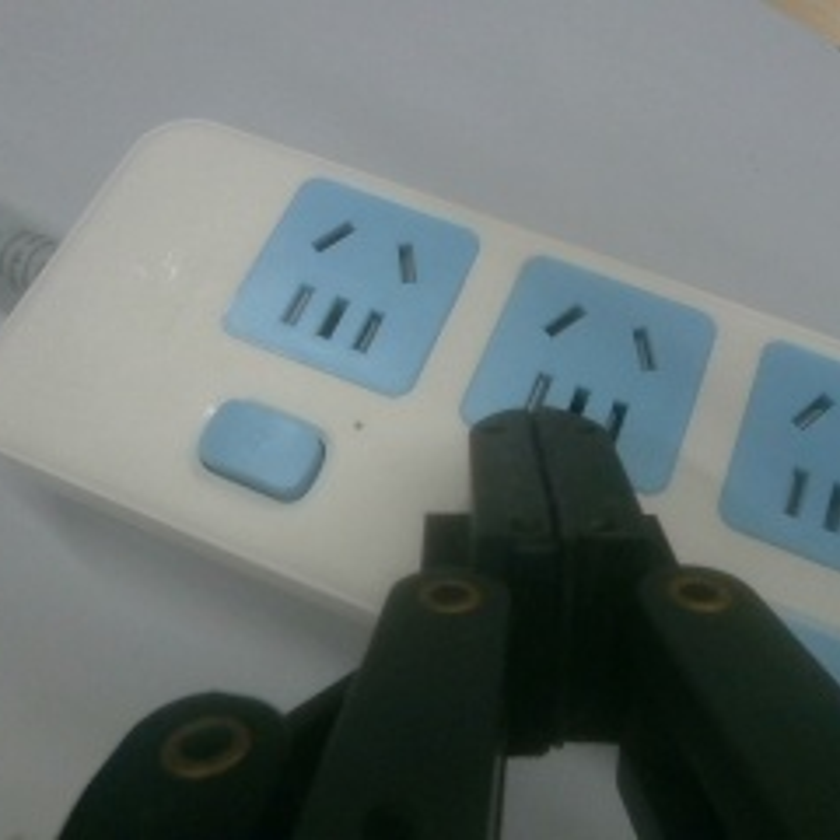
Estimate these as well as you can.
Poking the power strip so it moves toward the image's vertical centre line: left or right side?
left

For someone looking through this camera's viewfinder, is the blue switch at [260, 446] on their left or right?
left

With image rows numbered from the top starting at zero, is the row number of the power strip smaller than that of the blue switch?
yes

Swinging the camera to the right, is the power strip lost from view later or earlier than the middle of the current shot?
earlier

